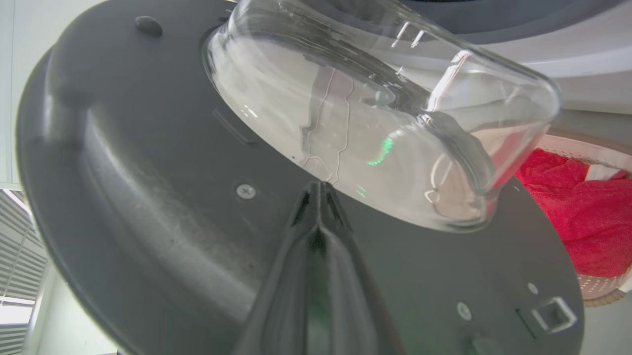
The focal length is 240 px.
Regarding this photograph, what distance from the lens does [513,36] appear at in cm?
26.2

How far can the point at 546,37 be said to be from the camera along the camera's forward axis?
0.246 meters

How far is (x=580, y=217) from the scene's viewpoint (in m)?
0.379

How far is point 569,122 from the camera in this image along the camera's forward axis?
37.0 cm

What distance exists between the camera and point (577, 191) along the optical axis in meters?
0.389

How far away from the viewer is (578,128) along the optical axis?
35.7 centimetres
